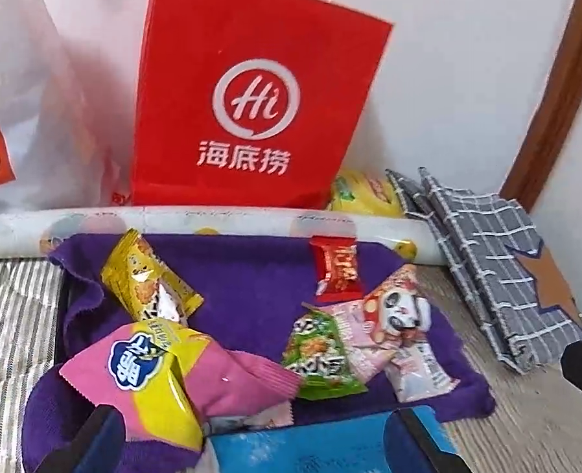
**whats closer to the camera the purple towel at (247, 280) or the pink panda packet at (396, 313)
Format: JSON**
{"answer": "pink panda packet"}

**distance from camera to the pale packet at (426, 374) in metres? Format: JSON**
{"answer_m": 0.314}

**Is point (409, 354) nearer to the camera than the pink-and-yellow packet at (170, 378), or the other way round? Format: JSON**
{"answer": "pink-and-yellow packet at (170, 378)"}

**What depth does the camera see the red paper bag at (254, 92) at in metres? Format: JSON**
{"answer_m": 0.372}

**Estimate depth: the small red packet at (338, 267). Give it in metres. Format: JSON**
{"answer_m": 0.399}

**From where the camera stands, is the green packet at (319, 361) or point (188, 350) closer? Format: JSON**
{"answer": "point (188, 350)"}

**How much distance separates the camera from the yellow packet at (144, 280) in metres? Format: JSON**
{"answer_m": 0.285}

